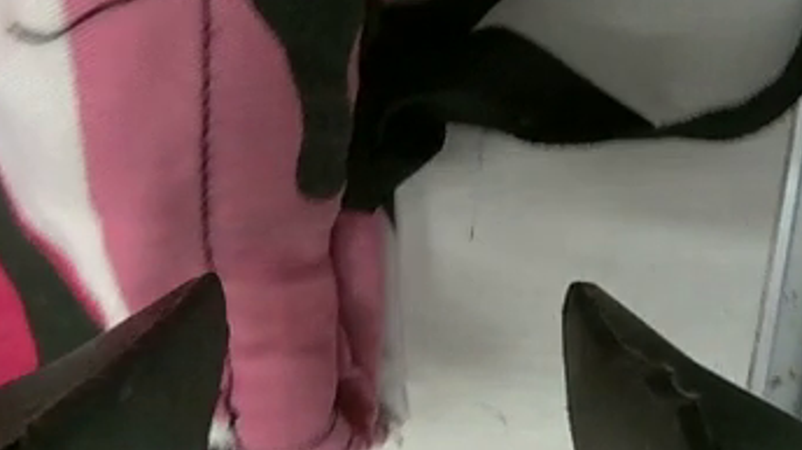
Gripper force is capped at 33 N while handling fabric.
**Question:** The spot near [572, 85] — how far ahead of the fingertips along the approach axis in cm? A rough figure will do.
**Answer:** 3

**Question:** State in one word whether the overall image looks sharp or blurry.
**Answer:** Blurry

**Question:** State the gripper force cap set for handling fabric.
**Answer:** 33 N

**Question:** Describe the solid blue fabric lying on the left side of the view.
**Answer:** The fabric on the left isn't solid blue; it is patterned in pink, white and dark tones.

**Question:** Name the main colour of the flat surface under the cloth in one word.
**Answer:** White

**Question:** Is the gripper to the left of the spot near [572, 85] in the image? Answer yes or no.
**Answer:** Yes.

